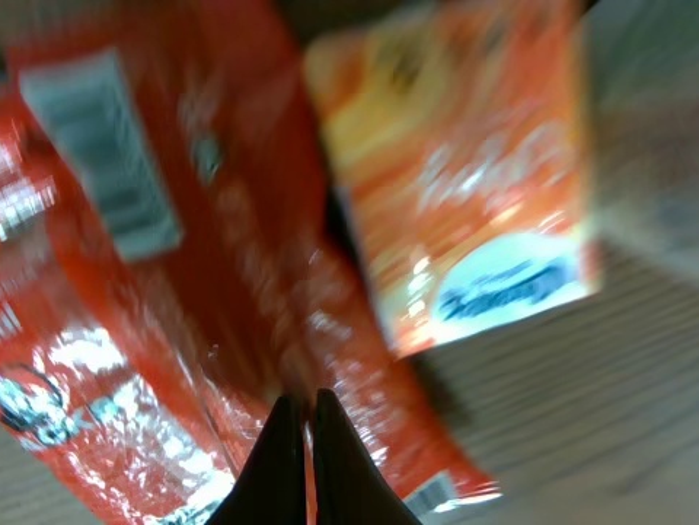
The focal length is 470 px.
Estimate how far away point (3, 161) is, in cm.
9.7
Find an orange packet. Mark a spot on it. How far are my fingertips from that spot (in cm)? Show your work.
Where the fingertips would meet: pixel (294, 434), depth ≈ 9.5 cm
Orange packet: pixel (447, 89), depth ≈ 8.9 cm
Forward = object depth - fingertip depth = 8.9 - 9.5 = -0.6 cm
Right of the fingertips ≈ 2.9 cm
Down from the fingertips ≈ -6.7 cm
Total distance = sqrt(forward^2 + right^2 + down^2) = sqrt((-0.6)^2 + 2.9^2 + (-6.7)^2) = 7.3 cm
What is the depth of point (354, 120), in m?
0.092
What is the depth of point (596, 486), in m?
0.181
